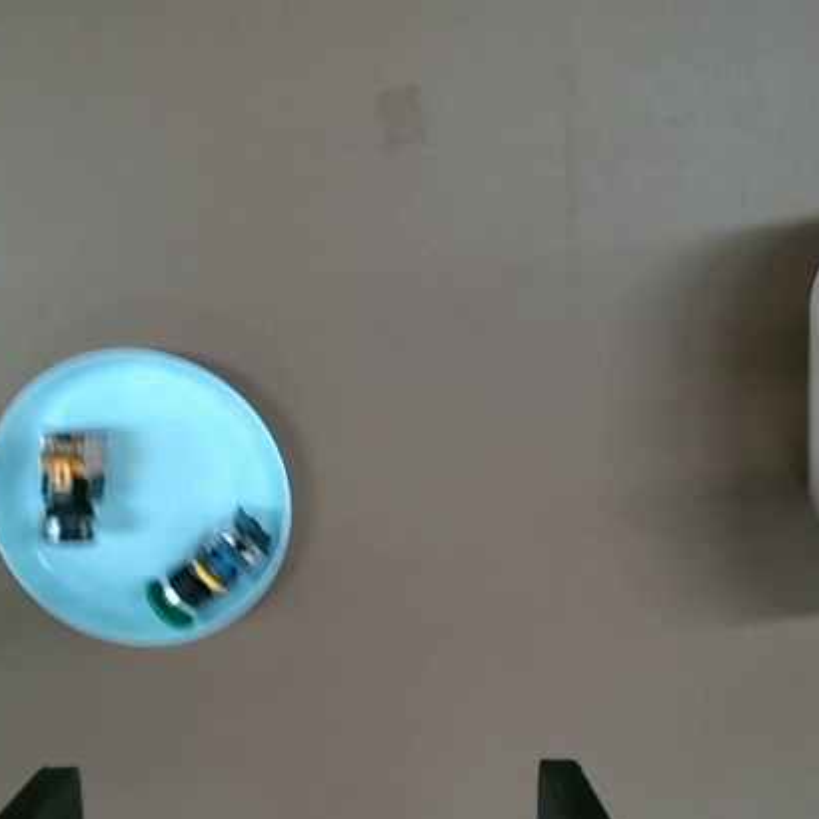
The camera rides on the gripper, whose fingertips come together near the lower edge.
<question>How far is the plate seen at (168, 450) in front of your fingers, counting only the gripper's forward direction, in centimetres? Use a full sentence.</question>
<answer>The along-axis distance from the fingertips to the plate seen at (168, 450) works out to 32.2 centimetres.</answer>
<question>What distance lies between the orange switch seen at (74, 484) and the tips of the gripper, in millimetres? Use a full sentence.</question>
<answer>Distance from the claw tips to the orange switch seen at (74, 484) is estimated at 331 millimetres.</answer>
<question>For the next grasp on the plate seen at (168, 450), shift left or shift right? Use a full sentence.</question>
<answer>To grasp the plate seen at (168, 450), the jaws have to slide left.</answer>
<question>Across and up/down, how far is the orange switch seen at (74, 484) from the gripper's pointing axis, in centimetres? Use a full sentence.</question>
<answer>The sideways and vertical offset from the gripper's axis to the orange switch seen at (74, 484) is 15.8 centimetres left and 3.9 centimetres up.</answer>
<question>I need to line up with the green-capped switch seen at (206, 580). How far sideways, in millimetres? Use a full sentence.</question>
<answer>The lateral move that lines the hand up with the green-capped switch seen at (206, 580) is 84 millimetres left.</answer>
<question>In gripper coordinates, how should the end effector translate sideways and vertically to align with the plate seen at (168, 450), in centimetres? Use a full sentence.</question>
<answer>The alignment correction needed for the plate seen at (168, 450) in gripper coordinates is 11.1 centimetres left and 5.8 centimetres up.</answer>
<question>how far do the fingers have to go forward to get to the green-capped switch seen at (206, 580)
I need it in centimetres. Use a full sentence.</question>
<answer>The forward offset of the green-capped switch seen at (206, 580) from the gripper's fingertips along the approach axis is 29.9 centimetres.</answer>
